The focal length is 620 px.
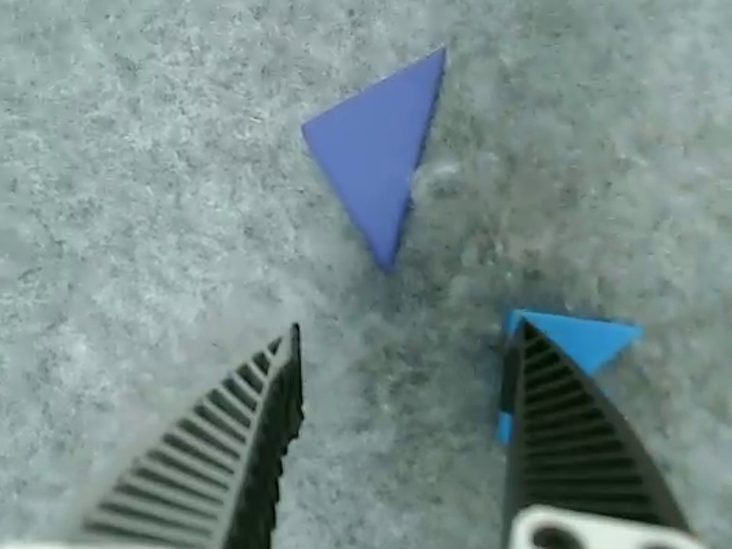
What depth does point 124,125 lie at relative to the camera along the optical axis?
0.186 m

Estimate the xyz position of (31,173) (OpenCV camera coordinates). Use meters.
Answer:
(-0.098, -0.029, 0.183)

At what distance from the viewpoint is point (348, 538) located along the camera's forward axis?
0.539ft

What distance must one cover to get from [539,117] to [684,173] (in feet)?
0.143

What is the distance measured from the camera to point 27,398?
0.173m

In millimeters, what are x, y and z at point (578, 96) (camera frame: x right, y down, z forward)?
(62, -52, 183)

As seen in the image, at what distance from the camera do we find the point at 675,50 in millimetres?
185

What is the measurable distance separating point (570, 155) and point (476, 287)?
48 mm

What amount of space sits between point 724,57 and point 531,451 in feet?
0.490

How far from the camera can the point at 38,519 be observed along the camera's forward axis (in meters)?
0.168

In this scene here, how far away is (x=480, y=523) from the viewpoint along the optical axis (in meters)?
0.164

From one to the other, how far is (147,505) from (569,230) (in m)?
0.134

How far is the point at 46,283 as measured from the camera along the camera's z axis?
0.177 metres

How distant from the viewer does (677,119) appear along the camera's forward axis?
181 millimetres

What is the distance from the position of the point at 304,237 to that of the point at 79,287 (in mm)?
65

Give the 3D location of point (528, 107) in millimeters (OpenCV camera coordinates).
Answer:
(48, -49, 183)

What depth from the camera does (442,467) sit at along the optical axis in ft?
0.545

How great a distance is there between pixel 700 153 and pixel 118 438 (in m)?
0.181
